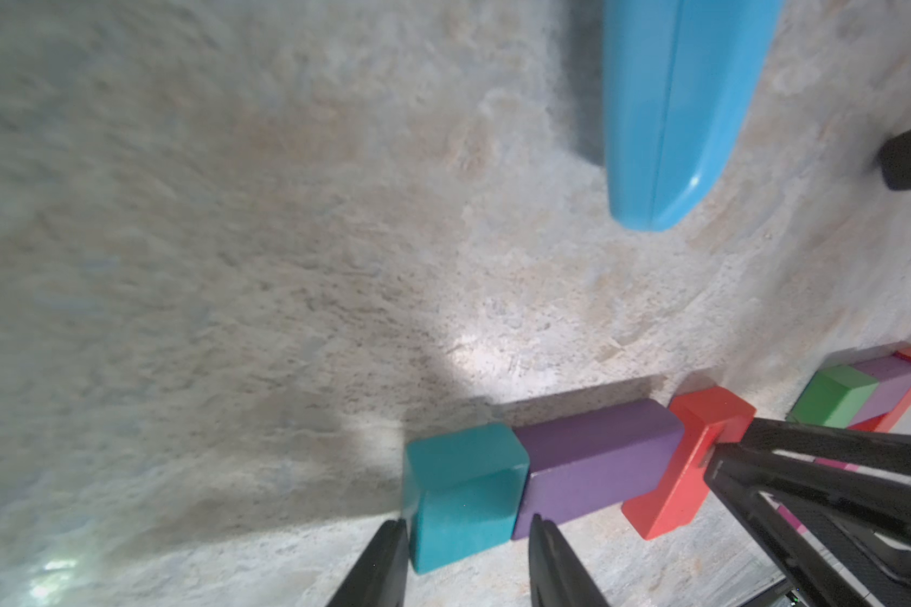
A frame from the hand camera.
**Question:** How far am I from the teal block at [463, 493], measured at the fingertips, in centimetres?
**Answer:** 1.6 cm

